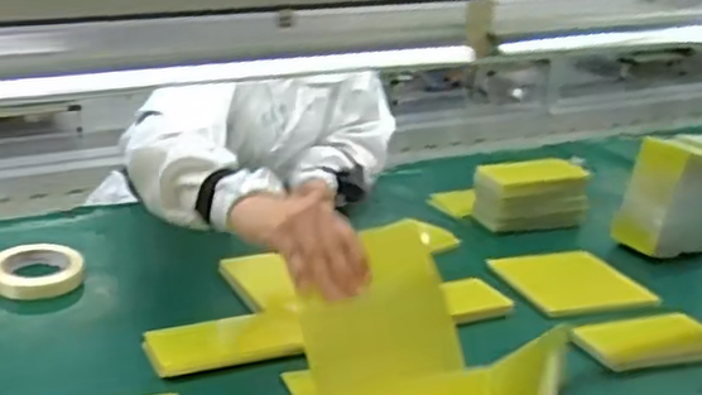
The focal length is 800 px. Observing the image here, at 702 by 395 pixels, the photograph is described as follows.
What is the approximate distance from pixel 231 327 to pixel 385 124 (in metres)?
0.603

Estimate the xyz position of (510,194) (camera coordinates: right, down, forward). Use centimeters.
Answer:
(20.9, -0.1, 117.8)

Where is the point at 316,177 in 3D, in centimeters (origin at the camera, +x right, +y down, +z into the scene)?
(-5.1, -2.7, 114.0)

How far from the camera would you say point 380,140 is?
1.328 m

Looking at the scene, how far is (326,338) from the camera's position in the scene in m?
0.706

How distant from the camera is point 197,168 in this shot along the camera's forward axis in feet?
2.670

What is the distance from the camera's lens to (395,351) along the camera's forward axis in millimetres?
713

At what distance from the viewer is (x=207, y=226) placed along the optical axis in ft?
2.671

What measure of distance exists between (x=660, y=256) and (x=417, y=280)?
1.658 ft

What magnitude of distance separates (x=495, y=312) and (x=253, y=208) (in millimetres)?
362

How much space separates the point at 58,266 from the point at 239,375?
297 millimetres

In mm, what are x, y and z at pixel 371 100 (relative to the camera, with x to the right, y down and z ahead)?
(26, -149, 1303)

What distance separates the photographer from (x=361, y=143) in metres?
1.314

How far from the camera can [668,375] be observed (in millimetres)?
882

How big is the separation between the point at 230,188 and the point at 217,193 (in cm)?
1.6

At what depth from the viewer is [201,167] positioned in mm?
815

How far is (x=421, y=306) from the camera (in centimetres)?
73.9
